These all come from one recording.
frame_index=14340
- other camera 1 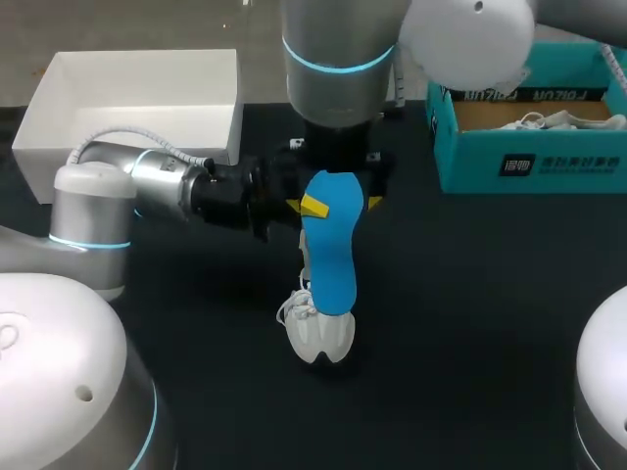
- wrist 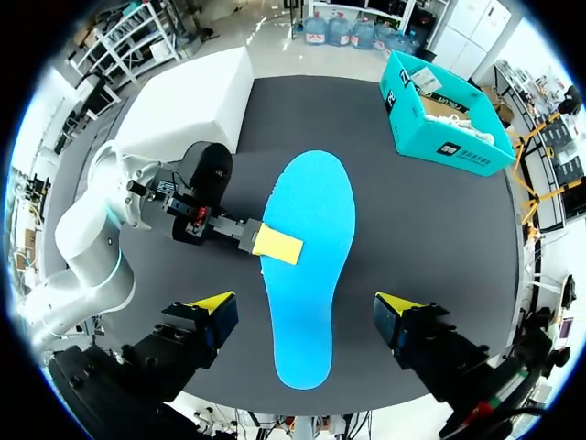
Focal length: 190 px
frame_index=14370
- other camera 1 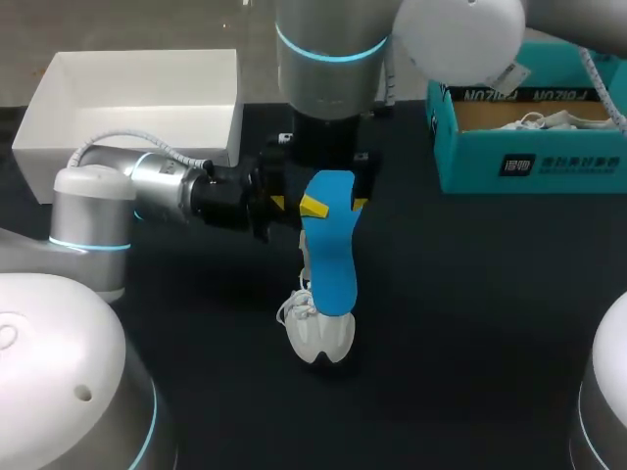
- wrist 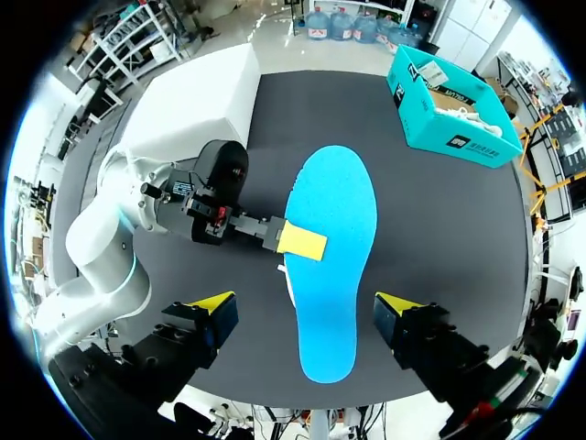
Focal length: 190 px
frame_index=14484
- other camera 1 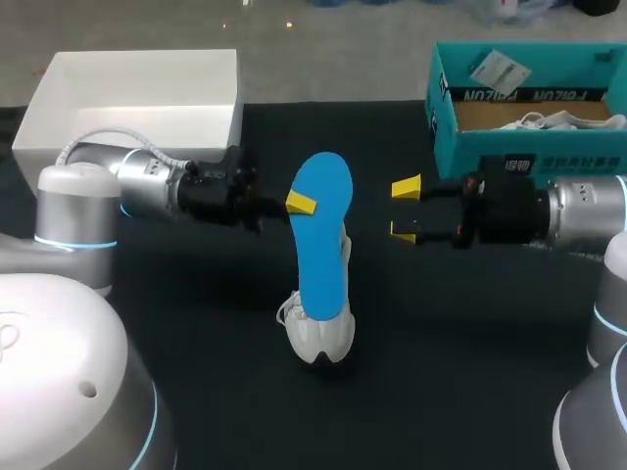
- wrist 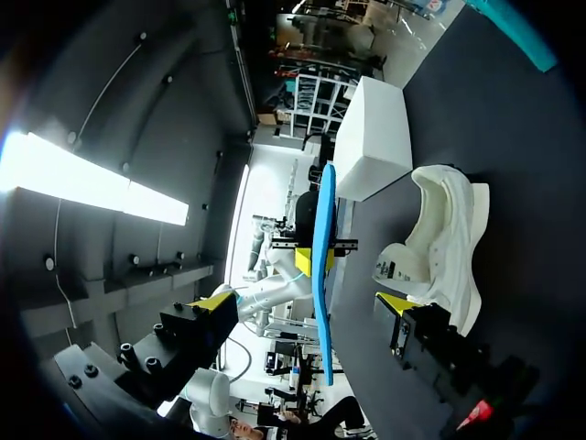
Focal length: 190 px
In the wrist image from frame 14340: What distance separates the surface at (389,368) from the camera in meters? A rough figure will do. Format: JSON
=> {"estimate_m": 0.34}
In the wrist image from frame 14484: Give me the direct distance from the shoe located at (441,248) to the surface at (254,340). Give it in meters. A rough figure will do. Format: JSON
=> {"estimate_m": 5.58}
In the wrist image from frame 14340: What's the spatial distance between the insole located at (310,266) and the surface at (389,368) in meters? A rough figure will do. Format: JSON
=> {"estimate_m": 0.42}
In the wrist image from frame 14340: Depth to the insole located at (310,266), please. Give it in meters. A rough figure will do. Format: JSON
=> {"estimate_m": 0.16}
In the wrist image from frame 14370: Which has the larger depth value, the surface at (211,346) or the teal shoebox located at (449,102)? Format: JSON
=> {"estimate": "teal shoebox located at (449,102)"}
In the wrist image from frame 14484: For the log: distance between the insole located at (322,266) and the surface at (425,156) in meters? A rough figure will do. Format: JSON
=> {"estimate_m": 0.38}
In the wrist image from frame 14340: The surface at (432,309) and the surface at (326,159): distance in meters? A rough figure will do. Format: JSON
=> {"estimate_m": 0.15}
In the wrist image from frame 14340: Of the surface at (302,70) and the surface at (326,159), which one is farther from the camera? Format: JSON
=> {"estimate": "surface at (302,70)"}
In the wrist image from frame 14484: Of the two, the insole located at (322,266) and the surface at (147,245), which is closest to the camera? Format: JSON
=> {"estimate": "insole located at (322,266)"}
